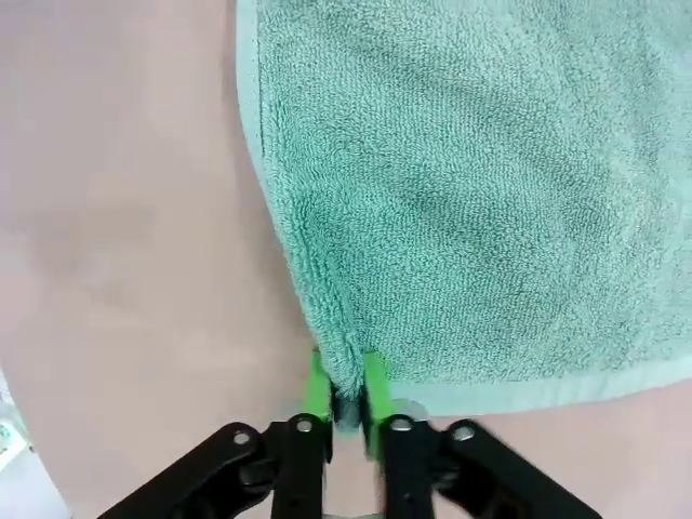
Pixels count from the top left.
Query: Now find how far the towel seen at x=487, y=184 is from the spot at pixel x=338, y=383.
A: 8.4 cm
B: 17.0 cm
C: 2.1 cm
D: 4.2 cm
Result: A
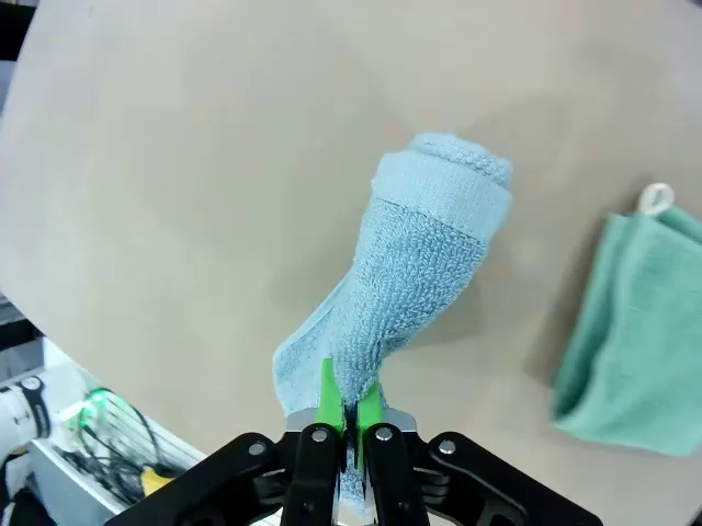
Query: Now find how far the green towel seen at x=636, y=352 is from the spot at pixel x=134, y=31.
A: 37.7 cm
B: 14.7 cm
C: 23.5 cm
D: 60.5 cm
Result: D
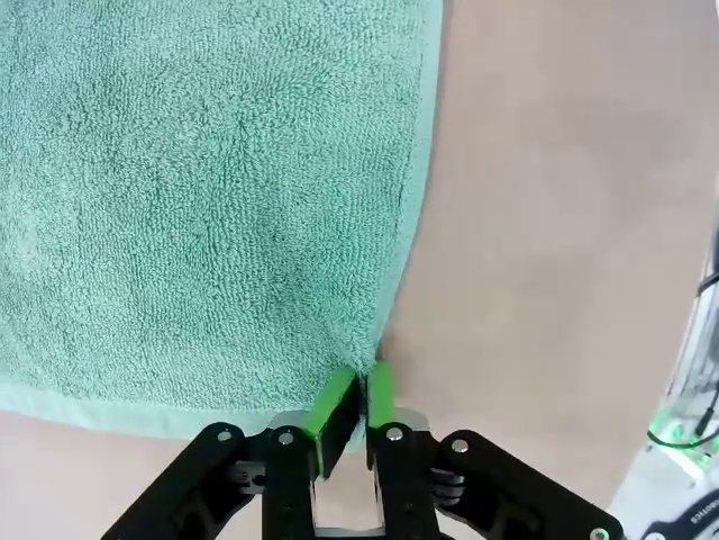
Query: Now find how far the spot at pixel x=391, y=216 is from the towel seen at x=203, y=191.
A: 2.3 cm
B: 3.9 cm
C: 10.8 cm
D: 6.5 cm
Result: D
